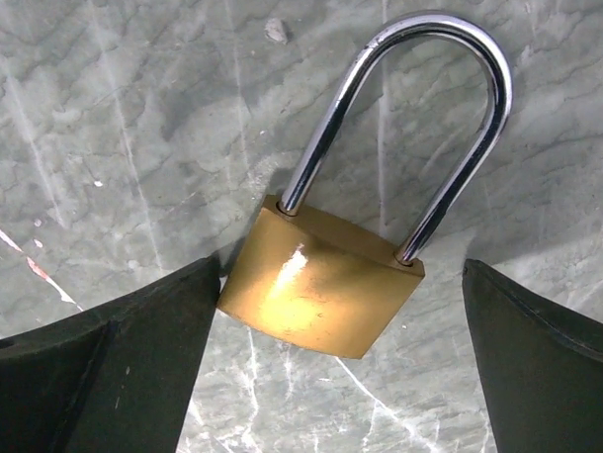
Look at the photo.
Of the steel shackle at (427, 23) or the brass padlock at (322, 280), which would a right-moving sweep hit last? the steel shackle
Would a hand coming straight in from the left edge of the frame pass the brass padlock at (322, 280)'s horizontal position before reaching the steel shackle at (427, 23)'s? yes
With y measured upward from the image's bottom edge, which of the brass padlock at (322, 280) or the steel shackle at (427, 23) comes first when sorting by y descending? the steel shackle
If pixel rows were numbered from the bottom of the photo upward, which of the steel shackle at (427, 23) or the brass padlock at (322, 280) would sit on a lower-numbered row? the brass padlock
